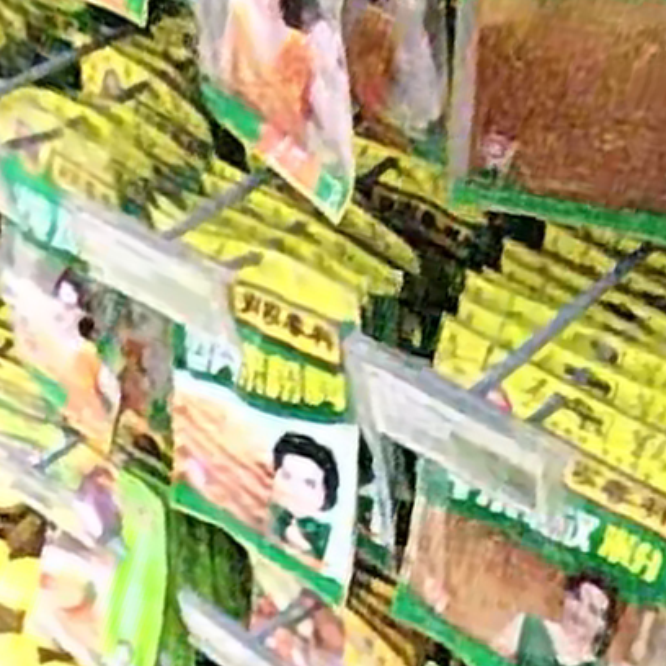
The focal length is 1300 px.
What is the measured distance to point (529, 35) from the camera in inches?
18.39

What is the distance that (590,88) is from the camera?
472 mm

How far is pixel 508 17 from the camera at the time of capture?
0.467 meters

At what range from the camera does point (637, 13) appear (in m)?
0.444

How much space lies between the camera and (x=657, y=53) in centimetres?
45.0

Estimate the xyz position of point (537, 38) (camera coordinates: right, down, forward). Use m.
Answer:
(0.074, -0.106, 0.467)

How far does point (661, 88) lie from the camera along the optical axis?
1.499 ft

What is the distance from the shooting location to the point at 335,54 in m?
0.467

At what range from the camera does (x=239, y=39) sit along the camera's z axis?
0.499 m

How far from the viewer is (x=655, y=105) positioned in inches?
18.21

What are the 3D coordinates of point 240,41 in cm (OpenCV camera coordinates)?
(-3.5, -11.1, 50.0)

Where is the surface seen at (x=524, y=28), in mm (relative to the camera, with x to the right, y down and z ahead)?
(69, -110, 467)
